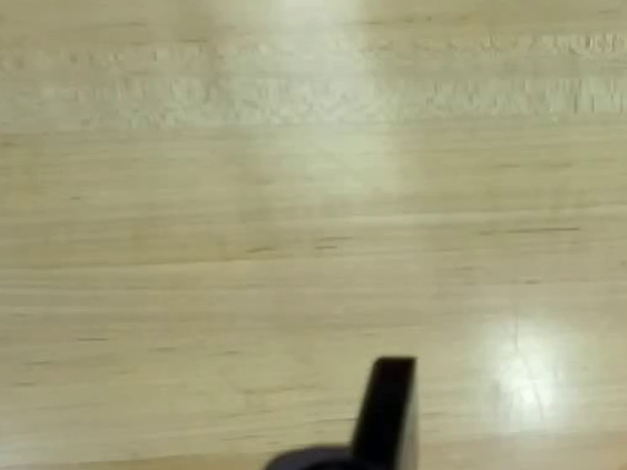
What's the camera depth reading for the surface at (603, 444)? (in millimetres) Answer in a sentence.
It's about 344 mm away.
What is the depth value of the surface at (94, 163)? (in millimetres) Tell me briefly.
Estimated at 323 mm.
Does the camera see the surface at (592, 159) from a shorter distance than the surface at (184, 411)? Yes or no?
yes
Camera distance of the surface at (403, 350)? (in millimetres) Tell me briefly.
About 338 mm.
Please report the distance between the lens and the surface at (623, 279). (in millimetres) Tell me briefly.
319 mm or so.
the surface at (316, 220) further than 200 mm from cam
Yes or no?
yes
Between the surface at (184, 411) and the surface at (316, 220), how far is it? (in millimetres) Tell me briefly.
Straight line: 93 mm.
